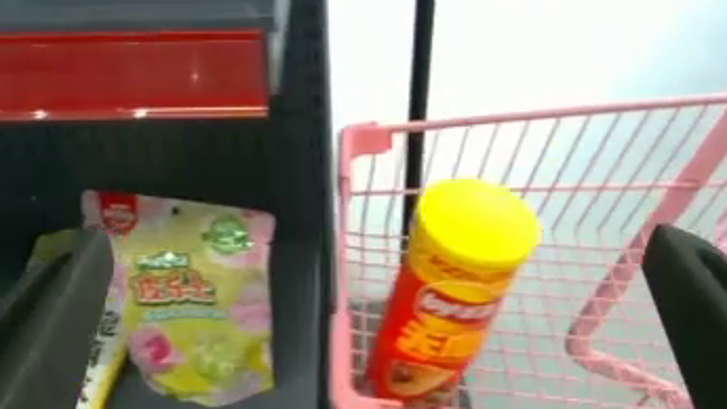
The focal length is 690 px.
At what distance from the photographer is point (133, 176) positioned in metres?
0.76

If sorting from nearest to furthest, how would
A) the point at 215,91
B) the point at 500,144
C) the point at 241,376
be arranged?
the point at 215,91 → the point at 241,376 → the point at 500,144

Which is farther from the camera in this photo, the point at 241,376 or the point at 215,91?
the point at 241,376

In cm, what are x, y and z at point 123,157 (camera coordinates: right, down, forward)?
(-26.5, -5.1, 74.7)

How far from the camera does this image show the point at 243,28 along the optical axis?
333mm

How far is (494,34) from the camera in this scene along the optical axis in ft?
7.81

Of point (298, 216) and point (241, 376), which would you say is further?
point (298, 216)

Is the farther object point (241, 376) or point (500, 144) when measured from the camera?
point (500, 144)

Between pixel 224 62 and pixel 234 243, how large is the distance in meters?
0.25

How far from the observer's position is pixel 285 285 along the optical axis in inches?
29.80

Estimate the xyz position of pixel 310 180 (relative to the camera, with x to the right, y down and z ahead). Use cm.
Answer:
(-6.1, -2.5, 77.6)

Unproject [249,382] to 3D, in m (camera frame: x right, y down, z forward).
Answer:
(-0.111, 0.173, 0.646)

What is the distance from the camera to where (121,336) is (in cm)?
68.1

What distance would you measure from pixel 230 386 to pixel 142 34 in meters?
0.40

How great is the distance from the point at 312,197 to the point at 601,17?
199.3 centimetres

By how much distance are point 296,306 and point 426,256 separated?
370 millimetres

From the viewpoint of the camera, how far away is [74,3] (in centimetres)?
34.1

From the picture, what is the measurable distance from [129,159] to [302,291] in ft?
0.79

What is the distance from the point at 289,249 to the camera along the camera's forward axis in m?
0.80

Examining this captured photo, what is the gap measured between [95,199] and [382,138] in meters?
0.26

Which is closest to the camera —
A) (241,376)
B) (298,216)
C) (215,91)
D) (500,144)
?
(215,91)

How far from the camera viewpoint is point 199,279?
22.60 inches

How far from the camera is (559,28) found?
242.5 cm
